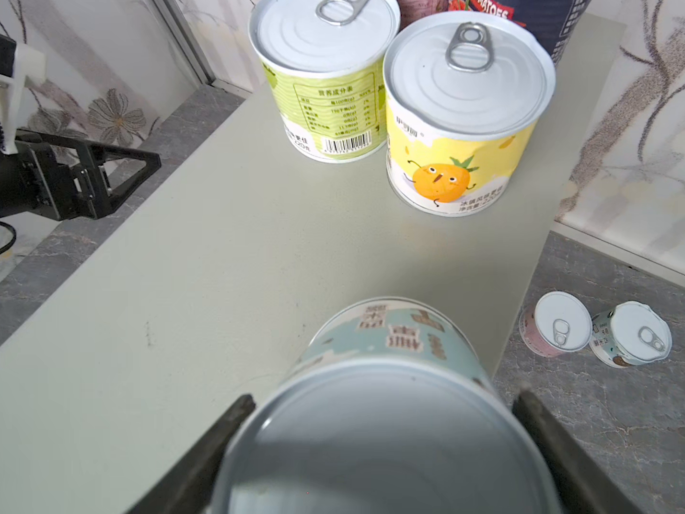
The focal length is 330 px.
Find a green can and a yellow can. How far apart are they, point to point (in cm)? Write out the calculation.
Green can: at (324, 24), depth ≈ 16.3 cm
Yellow can: at (468, 70), depth ≈ 14.6 cm
Gap in the image plane ≈ 7.4 cm
Depth gap = 16.3 - 14.6 = 1.7 cm
Total distance = sqrt(gap in the image plane^2 + depth gap^2) = sqrt(7.4^2 + 1.7^2) = 7.6 cm
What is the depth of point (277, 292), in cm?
16.5
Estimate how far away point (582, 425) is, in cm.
44.0
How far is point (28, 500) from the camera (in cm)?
13.1
